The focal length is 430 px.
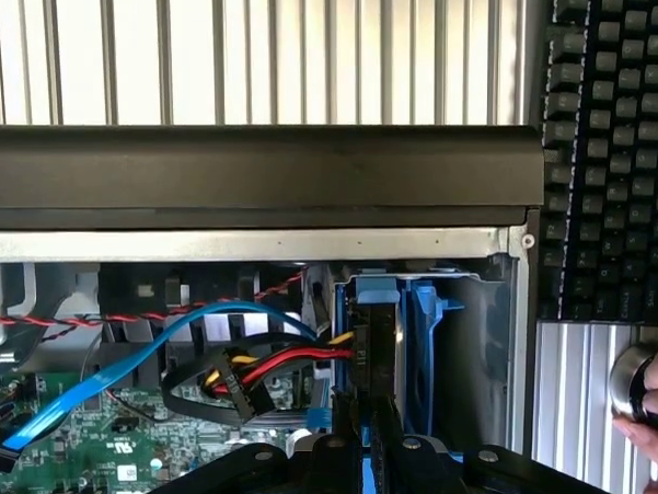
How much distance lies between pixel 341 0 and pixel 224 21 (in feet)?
0.281

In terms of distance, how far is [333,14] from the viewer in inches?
12.28

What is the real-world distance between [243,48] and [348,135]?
20.1 centimetres

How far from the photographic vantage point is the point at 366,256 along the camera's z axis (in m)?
0.154

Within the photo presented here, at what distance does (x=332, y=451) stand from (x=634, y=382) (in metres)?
0.329

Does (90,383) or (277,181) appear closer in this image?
(277,181)

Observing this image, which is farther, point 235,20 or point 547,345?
point 547,345

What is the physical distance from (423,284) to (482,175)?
56 mm

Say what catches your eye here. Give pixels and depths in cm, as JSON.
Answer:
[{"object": "disk", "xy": [376, 351], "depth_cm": 17.6}]

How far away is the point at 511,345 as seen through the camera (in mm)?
164

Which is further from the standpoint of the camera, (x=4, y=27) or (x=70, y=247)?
(x=4, y=27)

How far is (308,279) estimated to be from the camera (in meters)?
0.221

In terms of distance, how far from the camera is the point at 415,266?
6.34 inches

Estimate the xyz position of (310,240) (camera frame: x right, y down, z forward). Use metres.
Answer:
(-0.007, -0.002, 0.153)

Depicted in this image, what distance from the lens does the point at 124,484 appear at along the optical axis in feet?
1.024

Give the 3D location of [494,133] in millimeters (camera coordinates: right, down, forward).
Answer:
(61, -42, 157)

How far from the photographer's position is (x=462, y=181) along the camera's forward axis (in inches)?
6.00

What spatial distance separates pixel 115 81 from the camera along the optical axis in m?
0.310
